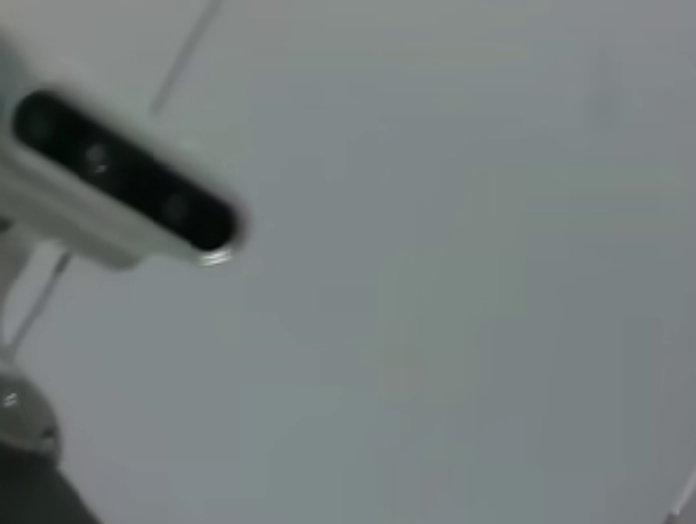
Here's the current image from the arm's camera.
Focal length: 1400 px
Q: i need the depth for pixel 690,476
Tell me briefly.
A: Roughly 915 mm from the viewpoint.
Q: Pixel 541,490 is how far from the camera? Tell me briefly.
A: Roughly 889 mm from the viewpoint.
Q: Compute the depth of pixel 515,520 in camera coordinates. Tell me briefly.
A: Looks like 888 mm.
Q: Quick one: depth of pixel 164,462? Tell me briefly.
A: 824 mm or so.
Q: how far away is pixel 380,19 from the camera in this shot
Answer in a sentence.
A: Pixel 380,19 sits about 803 mm away.
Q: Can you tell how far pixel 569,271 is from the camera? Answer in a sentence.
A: The depth is 864 mm.
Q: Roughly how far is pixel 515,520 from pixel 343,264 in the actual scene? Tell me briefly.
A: Close to 205 mm.
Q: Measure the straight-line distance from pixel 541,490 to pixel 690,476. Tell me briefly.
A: Somewhere around 104 mm.
